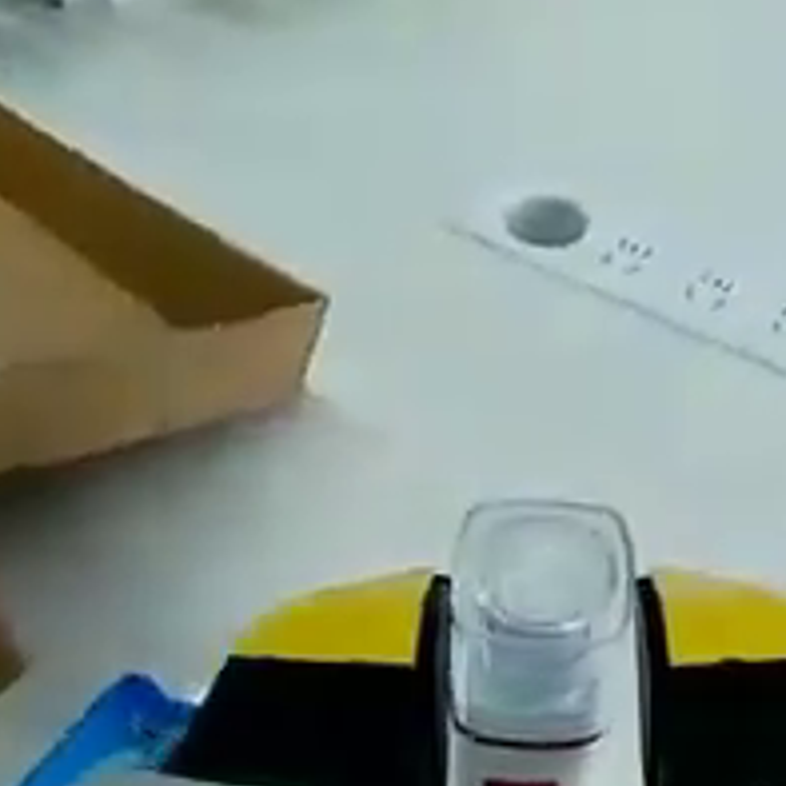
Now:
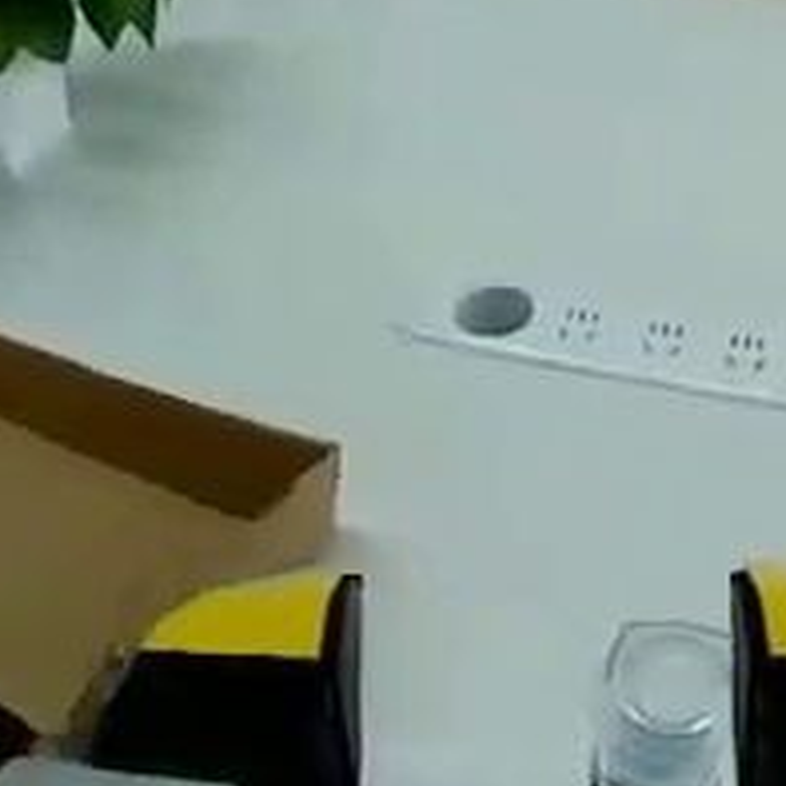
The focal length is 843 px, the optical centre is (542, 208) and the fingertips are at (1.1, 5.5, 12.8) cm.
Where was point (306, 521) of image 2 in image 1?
[270, 363]
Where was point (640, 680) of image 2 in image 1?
[501, 570]
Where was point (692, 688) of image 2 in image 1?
[568, 585]
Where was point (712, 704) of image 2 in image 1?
[593, 614]
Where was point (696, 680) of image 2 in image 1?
[573, 576]
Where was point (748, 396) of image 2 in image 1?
[784, 369]
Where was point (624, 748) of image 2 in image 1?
[482, 661]
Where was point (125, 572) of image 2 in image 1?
[58, 353]
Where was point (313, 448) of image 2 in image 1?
[300, 293]
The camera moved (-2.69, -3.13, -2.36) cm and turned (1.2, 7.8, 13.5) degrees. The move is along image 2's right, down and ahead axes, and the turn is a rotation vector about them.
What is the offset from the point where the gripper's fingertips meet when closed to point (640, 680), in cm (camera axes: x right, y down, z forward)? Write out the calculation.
Match in image 1: (501, 570)
Lens distortion: large, but it mostly cancels out here
With the camera's turn undone = (501, 570) rotated by (-1.2, -7.8, -13.5) degrees = (475, 608)
Disparity in x = 475 - 640 = -165 px
Pixels from centre = 475 - 542 = -67 px
Depth = (focal length × move right - pixels from centre × move ahead) / disparity = (843 × (-2.69) - (-67) × (-2.36)) / (-165) = (-2267.67 - 158.12) / (-165) = -2425.79 / (-165) = 14.7 cm
Right of the camera ≈ 1.9 cm
Down from the camera ≈ 9.3 cm
From the fingertips = (right, down, depth) - fingertips = (1.9, 9.3, 14.7) - (1.1, 5.5, 12.8) = (0.8, 3.8, 1.9) cm
If I closed now, would that point be between the fingertips? no
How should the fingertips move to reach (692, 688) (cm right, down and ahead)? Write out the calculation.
Match in image 1: (568, 585)
Lens distortion: too large to triangulate
Depth ≈ 14.2 cm
Right of the camera ≈ 2.9 cm
Down from the camera ≈ 9.3 cm
From the fingertips = (right, down, depth) - fingertips = (2.9, 9.3, 14.2) - (1.1, 5.5, 12.8) = (1.8, 3.8, 1.4) cm
If I closed now, would that point be between the fingertips? no
